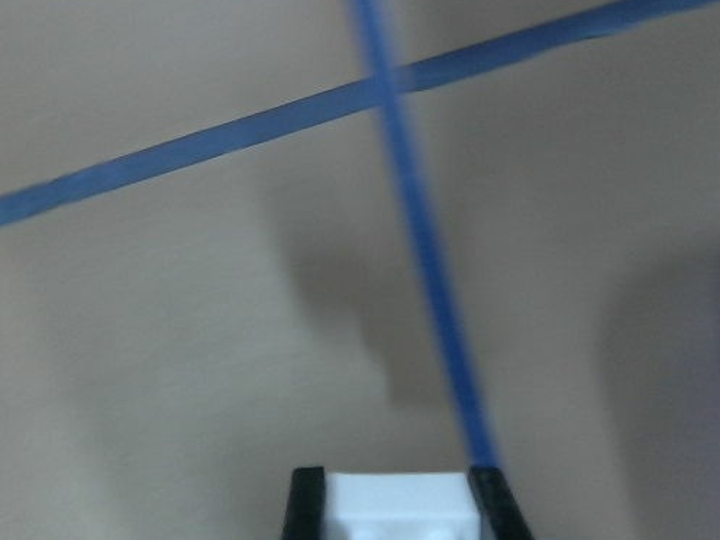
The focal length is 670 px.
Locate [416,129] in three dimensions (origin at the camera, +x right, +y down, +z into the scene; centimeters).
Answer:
(1.9, -4.7, 22.4)

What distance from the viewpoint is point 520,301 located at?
0.230 meters

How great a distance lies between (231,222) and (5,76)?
8.9 cm

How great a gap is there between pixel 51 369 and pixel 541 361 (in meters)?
0.169

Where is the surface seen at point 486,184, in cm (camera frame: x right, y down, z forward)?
(4.2, -2.9, 22.6)

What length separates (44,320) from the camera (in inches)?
9.09

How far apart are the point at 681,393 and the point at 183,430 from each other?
0.173 metres

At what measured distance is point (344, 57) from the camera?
221mm

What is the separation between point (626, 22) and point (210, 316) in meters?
0.169

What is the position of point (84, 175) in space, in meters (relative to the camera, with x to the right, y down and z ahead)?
(-0.093, -0.032, 0.226)

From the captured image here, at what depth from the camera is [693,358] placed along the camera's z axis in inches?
9.14

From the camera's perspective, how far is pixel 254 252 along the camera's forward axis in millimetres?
228

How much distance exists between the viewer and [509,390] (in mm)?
233

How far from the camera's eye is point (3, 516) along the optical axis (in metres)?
0.239

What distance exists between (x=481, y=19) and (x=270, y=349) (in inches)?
5.16

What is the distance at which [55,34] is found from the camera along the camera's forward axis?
0.221m

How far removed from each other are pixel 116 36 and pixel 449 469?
0.610ft

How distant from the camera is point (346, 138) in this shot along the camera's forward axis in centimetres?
22.4
